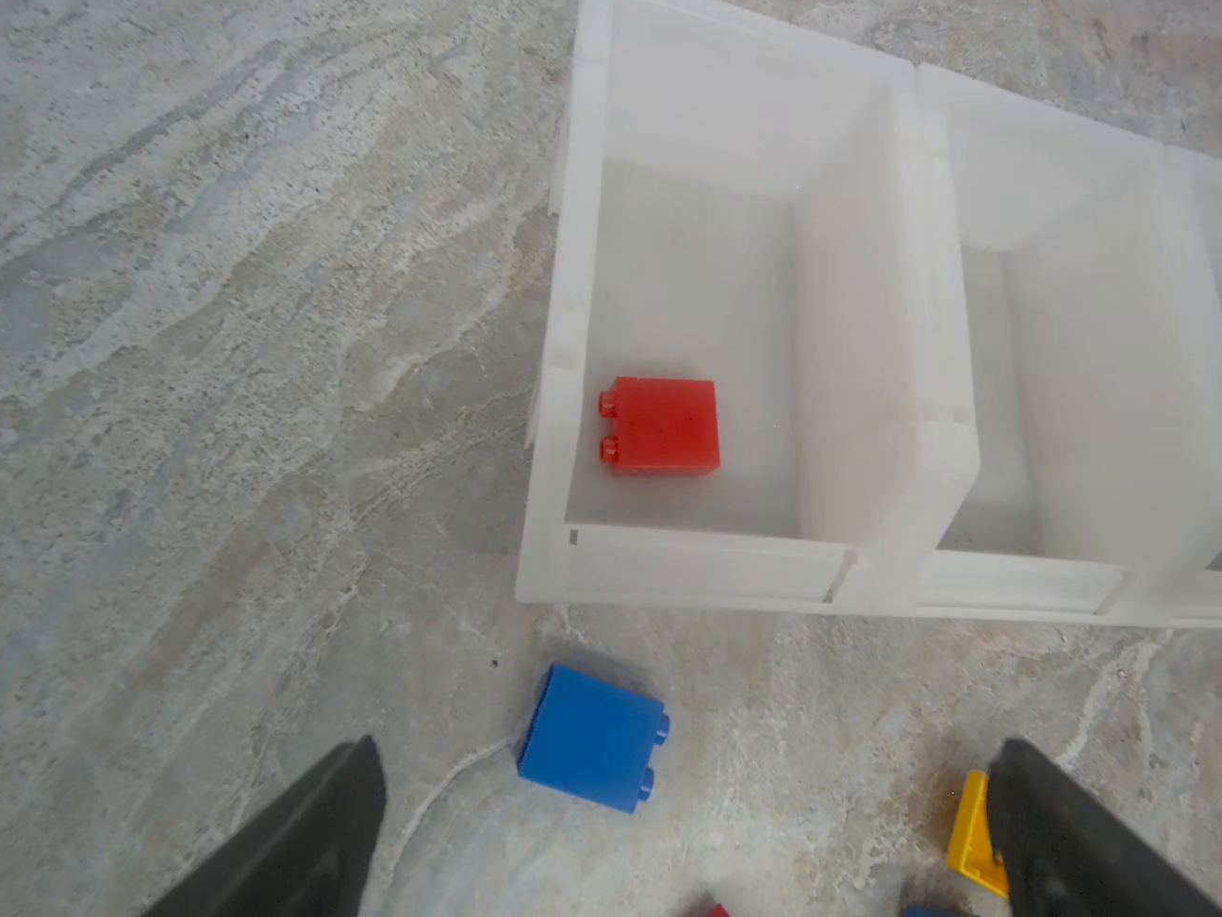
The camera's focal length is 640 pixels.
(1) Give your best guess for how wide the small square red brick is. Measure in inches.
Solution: approximately 1.6in
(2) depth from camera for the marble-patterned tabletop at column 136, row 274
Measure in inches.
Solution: approximately 8.1in
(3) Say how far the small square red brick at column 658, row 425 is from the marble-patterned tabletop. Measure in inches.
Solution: approximately 7.0in
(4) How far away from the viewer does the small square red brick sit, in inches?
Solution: approximately 9.0in
